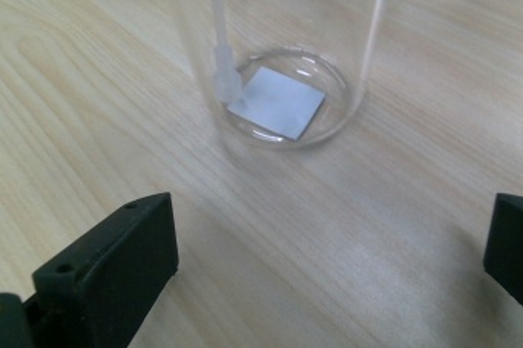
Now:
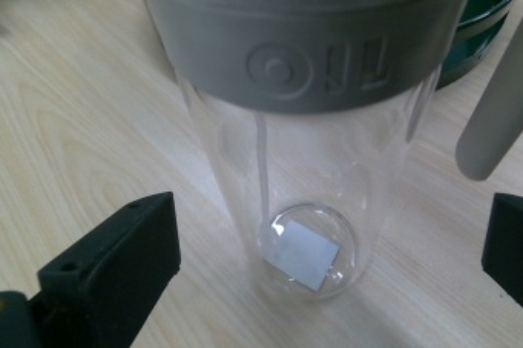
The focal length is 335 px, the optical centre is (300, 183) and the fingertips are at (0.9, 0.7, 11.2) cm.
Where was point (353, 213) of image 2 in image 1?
[339, 59]
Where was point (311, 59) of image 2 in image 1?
out of view
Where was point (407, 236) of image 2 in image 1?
[408, 83]
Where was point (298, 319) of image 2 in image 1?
[271, 174]
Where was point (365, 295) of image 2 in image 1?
[357, 146]
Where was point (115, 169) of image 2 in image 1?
[34, 22]
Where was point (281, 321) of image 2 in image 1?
[249, 177]
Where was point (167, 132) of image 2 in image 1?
out of view
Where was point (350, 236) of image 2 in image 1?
[337, 83]
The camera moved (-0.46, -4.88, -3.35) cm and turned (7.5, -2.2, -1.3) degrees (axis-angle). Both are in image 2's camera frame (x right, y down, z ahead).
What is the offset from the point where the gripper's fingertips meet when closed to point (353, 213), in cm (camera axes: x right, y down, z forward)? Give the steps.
Match in image 1: (339, 59)
Lens distortion: small
Corrected for the turn = (339, 59) rotated by (-7.5, 2.2, 1.3) degrees = (353, 107)
Disparity in y = 107 - 213 = -106 px
Pixels from centre = 107 - 183 = -76 px
Depth = (focal length * move down - pixels from centre * move ahead) / disparity = (335 * (-4.88) - (-76) * (-3.35)) / (-106) = (-1634.8 - 254.6) / (-106) = -1889.4 / (-106) = 17.8 cm
Right of the camera = (x - centre x) * depth / focal length = (353 - 300) * 17.8 / 335 = 2.8 cm
Down from the camera = (y - centre y) * depth / focal length = (213 - 183) * 17.8 / 335 = 1.6 cm
Offset = (right, down, depth) - fingertips = (2.8, 1.6, 17.8) - (0.9, 0.7, 11.2) = (1.9, 0.9, 6.6) cm
Between the fingers? no
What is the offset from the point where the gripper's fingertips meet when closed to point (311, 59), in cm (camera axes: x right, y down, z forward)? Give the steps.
Match in image 1: out of view, so can't triangulate
Depth by eye ~ 8.1 cm
Right of the camera = (x - centre x) * depth / focal length = (311 - 300) * 8.1 / 335 = 0.3 cm
Down from the camera = (y - centre y) * depth / focal length = (59 - 183) * 8.1 / 335 = -3.0 cm
Offset = (right, down, depth) - fingertips = (0.3, -3.0, 8.1) - (0.9, 0.7, 11.2) = (-0.6, -3.7, -3.1) cm
Between the fingers? no
